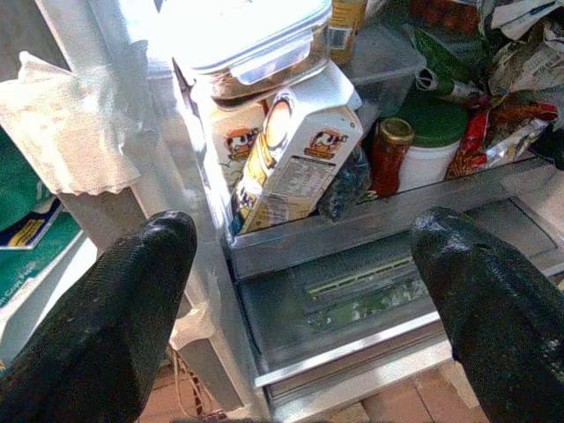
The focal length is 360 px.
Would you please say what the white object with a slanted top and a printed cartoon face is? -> A drink carton
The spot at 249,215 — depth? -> 39.3cm.
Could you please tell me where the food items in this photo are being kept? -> They are on a shelf inside an open refrigerator, above a clear drawer.
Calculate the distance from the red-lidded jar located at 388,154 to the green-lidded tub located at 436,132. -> 6.5cm.
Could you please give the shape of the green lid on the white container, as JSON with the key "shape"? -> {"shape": "round"}
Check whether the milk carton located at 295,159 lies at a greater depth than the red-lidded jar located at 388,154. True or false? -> False.
